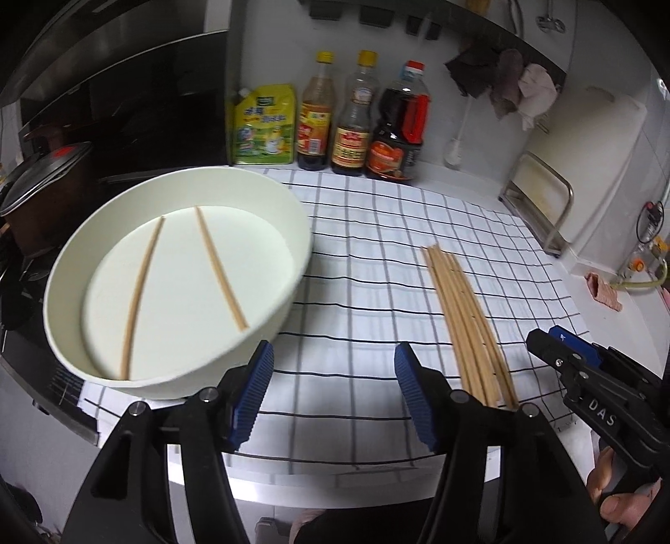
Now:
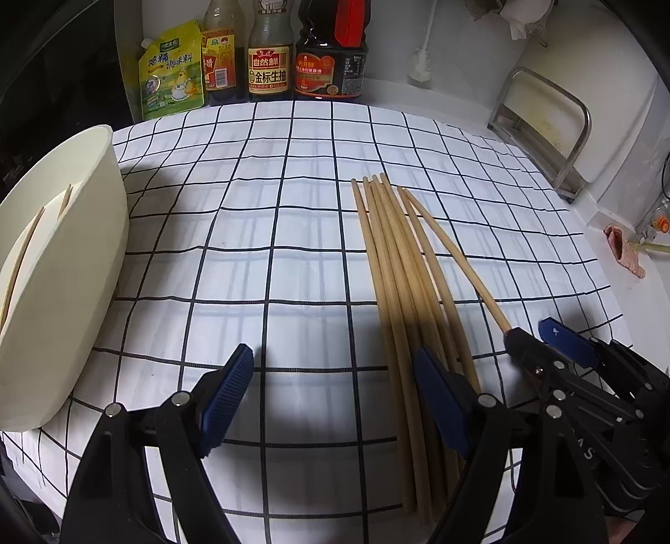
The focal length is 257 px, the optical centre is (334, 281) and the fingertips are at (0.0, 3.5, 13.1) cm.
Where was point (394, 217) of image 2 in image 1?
[447, 270]
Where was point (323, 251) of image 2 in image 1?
[414, 287]
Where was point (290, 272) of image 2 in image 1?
[401, 297]
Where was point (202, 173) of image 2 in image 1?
[323, 226]
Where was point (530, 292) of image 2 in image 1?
[521, 316]
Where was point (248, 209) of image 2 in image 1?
[366, 258]
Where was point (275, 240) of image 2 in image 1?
[389, 279]
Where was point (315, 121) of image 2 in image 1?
[389, 199]
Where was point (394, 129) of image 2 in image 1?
[438, 209]
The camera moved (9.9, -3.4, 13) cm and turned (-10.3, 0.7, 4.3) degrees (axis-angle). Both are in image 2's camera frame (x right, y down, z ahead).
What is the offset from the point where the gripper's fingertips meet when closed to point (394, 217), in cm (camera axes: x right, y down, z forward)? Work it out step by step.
Same point in image 1: (447, 270)
Lens distortion: too large to triangulate
Depth by eye ≈ 18.9 cm
Right of the camera ≈ 4.6 cm
Down from the camera ≈ -4.9 cm
From the fingertips = (right, down, depth) − fingertips = (4.6, -4.9, 18.9) − (0.0, 3.5, 13.1) = (4.6, -8.4, 5.8) cm
Between the fingers? no
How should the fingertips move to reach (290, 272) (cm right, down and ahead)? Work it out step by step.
Same point in image 1: (401, 297)
Lens distortion: small
Without the rotation = (401, 297) rotated by (10.3, -0.7, -4.3) degrees = (397, 246)
Disparity in x = 397 − 290 = 107 px
Pixels from centre = 397 − 334 = 63 px
Depth = (focal length × move right − pixels from centre × move ahead) ÷ disparity = (257 × 9.9 − 63 × 13) ÷ 107 = (2544.3 − 819) ÷ 107 = 1725.3 ÷ 107 = 16.1 cm
Right of the camera = (x − centre x) × depth ÷ focal length = (290 − 334) × 16.1 ÷ 257 = -2.8 cm
Down from the camera = (y − centre y) × depth ÷ focal length = (272 − 281) × 16.1 ÷ 257 = -0.6 cm
From the fingertips = (right, down, depth) − fingertips = (-2.8, -0.6, 16.1) − (0.0, 3.5, 13.1) = (-2.8, -4.1, 3.0) cm
Between the fingers? no
